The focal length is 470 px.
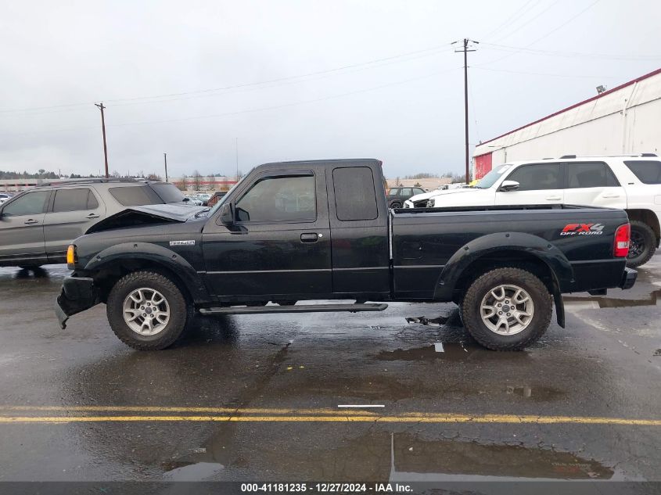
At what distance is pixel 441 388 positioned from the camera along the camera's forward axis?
408 cm

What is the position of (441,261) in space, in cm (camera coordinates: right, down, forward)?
(114, 14, 486)

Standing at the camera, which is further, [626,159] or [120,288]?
[626,159]

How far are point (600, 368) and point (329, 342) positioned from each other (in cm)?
269

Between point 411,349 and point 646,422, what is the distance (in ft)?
7.14

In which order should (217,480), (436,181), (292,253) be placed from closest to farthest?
(217,480) < (292,253) < (436,181)

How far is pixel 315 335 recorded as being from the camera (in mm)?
5613

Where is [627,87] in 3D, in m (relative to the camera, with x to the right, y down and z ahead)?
(11.76, -6.34, 18.66)

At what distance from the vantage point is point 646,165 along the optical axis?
901 cm

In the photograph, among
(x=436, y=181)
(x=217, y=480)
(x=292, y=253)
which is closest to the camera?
(x=217, y=480)

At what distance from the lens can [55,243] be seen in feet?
30.8

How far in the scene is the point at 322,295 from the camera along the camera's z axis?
16.5 feet

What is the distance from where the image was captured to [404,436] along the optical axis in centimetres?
331

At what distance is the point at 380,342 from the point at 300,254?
1389 mm

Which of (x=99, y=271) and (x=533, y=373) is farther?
(x=99, y=271)

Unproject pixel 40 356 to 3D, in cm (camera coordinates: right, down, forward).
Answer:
(-316, 119, 514)

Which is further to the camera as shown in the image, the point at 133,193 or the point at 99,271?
the point at 133,193

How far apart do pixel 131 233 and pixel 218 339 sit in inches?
61.9

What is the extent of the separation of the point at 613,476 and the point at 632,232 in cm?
755

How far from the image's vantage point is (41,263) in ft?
31.3

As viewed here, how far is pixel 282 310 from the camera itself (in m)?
4.91

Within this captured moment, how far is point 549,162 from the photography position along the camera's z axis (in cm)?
930

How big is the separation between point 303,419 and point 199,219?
2517mm
